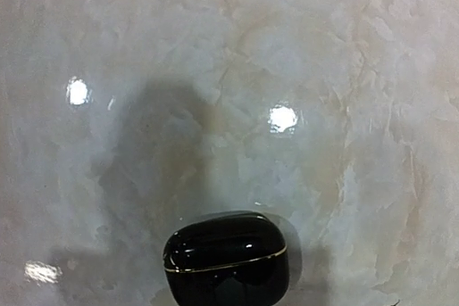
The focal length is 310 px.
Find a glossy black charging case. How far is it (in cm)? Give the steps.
Pixel: (226, 269)
Opposite edges: (168, 283), (286, 249)
Span in the image = √((286 − 168)² + (283 − 249)²) = 123 px
True span ≈ 5.2 cm
Depth = focal length × true span ÷ span in the image = 310 × 5.2 ÷ 123 = 13.1 cm
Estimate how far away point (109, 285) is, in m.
0.140
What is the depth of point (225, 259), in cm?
11.9
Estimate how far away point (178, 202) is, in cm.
13.5
